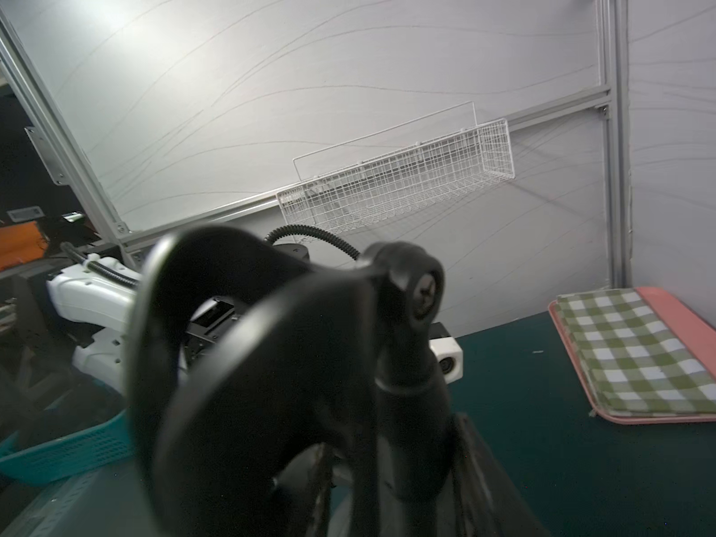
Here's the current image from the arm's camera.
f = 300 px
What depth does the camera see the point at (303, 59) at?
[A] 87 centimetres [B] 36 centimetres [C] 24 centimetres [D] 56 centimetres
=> D
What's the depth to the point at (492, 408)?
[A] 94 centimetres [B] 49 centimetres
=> B
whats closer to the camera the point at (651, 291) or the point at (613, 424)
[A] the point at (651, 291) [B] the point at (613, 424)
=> B
